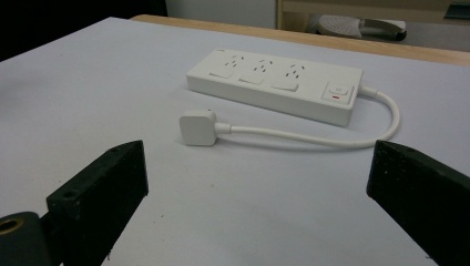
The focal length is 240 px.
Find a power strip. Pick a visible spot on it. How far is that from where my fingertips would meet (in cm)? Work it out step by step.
Where the fingertips would meet: pixel (253, 146), depth: about 11.2 cm
Power strip: pixel (300, 88), depth: about 27.7 cm
Ahead = object depth - fingertip depth = 27.7 - 11.2 = 16.5 cm
Right of the fingertips: about 6.8 cm
Down from the fingertips: about -5.8 cm
Distance = sqrt(ahead^2 + right^2 + down^2) = sqrt(16.5^2 + 6.8^2 + (-5.8)^2) = 18.8 cm
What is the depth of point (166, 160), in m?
0.25
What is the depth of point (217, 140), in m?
0.26
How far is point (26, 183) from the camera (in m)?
0.24
